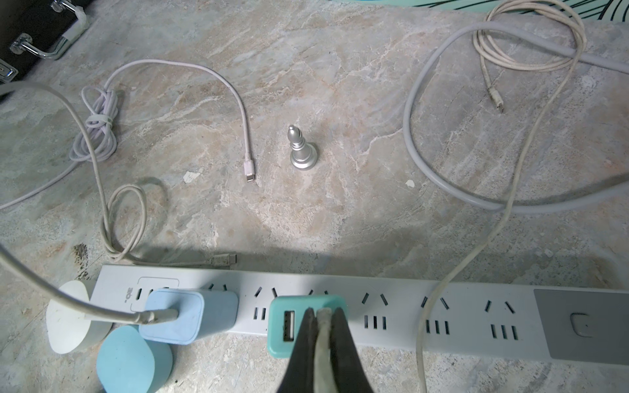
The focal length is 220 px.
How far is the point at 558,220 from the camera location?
7.95 inches

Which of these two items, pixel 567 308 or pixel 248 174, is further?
pixel 248 174

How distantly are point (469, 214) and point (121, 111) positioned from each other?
1.489 ft

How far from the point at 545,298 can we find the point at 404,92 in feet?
0.73

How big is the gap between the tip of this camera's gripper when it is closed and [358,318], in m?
0.08

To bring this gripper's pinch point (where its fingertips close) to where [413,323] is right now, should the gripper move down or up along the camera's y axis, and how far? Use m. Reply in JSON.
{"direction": "down", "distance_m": 0.036}

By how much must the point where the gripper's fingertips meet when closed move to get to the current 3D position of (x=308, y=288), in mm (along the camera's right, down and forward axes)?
(-10, 18, 79)

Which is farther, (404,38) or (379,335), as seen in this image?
(404,38)

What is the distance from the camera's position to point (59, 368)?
0.676ft

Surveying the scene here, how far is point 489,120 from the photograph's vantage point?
9.62 inches

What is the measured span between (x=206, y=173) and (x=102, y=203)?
113 millimetres

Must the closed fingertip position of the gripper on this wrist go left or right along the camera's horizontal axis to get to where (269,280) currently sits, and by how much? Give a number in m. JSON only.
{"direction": "left", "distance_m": 0.041}

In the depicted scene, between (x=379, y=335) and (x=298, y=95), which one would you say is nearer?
(x=379, y=335)

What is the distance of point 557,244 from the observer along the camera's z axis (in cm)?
19.5

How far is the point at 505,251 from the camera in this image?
0.648 ft

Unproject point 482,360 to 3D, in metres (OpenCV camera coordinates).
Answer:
(0.127, 0.122, 0.173)

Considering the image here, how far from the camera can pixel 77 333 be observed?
0.19 meters

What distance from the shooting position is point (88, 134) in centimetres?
28.1

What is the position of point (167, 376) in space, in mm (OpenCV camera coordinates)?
(-130, 144, 187)

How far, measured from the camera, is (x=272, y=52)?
12.51 inches

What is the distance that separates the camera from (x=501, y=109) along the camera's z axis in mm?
245

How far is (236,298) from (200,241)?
3.52 inches

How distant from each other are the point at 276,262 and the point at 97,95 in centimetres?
37.4

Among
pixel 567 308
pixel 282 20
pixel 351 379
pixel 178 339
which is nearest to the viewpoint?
pixel 351 379

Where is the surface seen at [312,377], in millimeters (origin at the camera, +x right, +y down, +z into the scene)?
(-2, 50, 65)

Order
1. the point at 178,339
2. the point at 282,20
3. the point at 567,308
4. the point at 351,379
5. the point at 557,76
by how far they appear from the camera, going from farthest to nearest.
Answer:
the point at 282,20
the point at 557,76
the point at 567,308
the point at 178,339
the point at 351,379

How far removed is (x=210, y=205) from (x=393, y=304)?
20.4 centimetres
